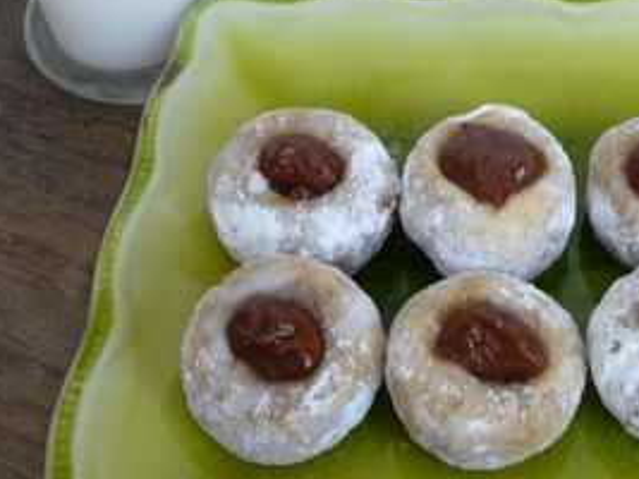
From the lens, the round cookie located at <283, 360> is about 41.8 cm away.
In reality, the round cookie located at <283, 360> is 5.0 cm wide.
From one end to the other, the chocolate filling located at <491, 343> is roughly 2.8 cm.
